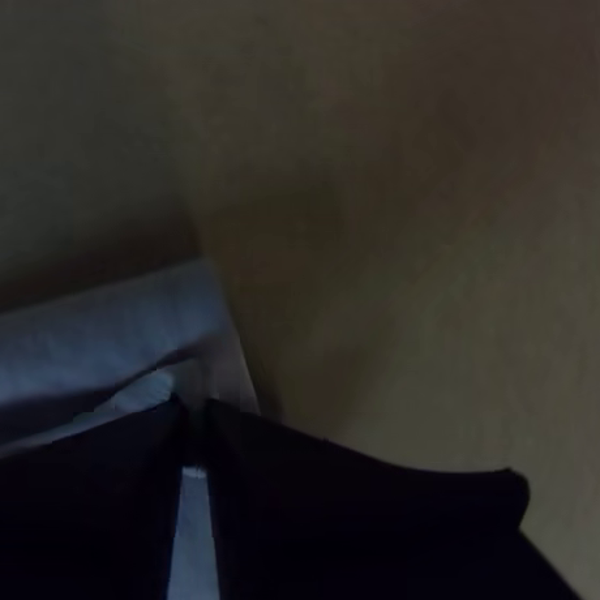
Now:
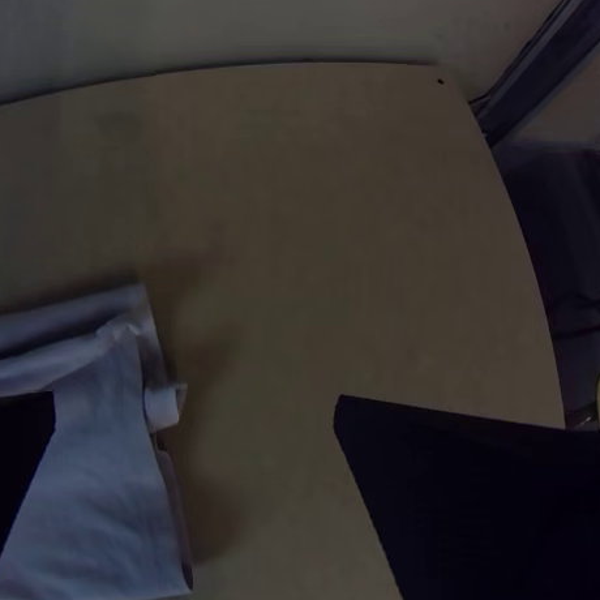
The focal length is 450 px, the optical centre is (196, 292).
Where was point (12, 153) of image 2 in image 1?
out of view
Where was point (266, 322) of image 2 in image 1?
[437, 313]
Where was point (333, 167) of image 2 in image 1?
[511, 27]
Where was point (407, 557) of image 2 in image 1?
on the gripper
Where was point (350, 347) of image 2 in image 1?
[551, 347]
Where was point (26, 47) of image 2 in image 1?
out of view
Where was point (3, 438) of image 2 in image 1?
on the gripper
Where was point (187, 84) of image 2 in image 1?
out of view
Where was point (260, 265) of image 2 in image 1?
[424, 199]
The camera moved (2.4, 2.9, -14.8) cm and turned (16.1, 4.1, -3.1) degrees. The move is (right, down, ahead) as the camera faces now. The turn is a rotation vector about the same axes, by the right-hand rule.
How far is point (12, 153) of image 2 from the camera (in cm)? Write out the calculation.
Same point in image 1: out of view, so can't triangulate
Depth by eye ~ 30.1 cm
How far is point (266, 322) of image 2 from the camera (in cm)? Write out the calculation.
Same point in image 1: (437, 313)
Lens distortion: too large to triangulate
Depth by eye ~ 27.7 cm
